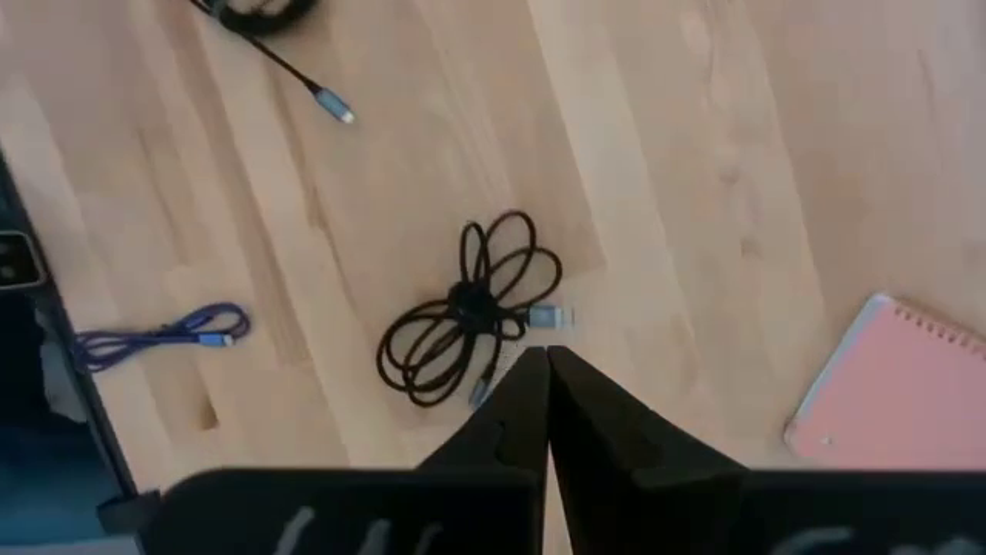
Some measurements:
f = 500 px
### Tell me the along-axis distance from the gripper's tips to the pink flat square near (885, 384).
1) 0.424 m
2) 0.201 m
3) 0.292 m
2

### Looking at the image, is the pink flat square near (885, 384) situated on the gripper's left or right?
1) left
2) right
2

